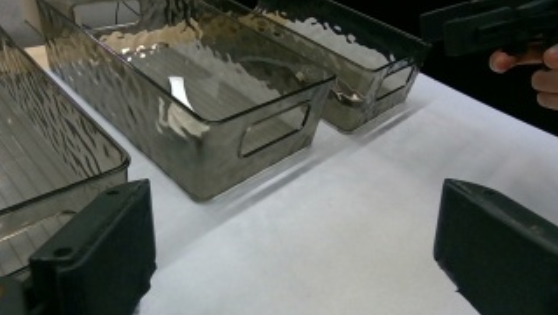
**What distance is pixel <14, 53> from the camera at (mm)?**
283 millimetres

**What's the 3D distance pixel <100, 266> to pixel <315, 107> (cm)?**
29 centimetres

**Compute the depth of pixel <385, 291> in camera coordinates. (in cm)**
27 centimetres

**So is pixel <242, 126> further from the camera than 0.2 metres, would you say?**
Yep

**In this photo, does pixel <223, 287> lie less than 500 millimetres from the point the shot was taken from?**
Yep

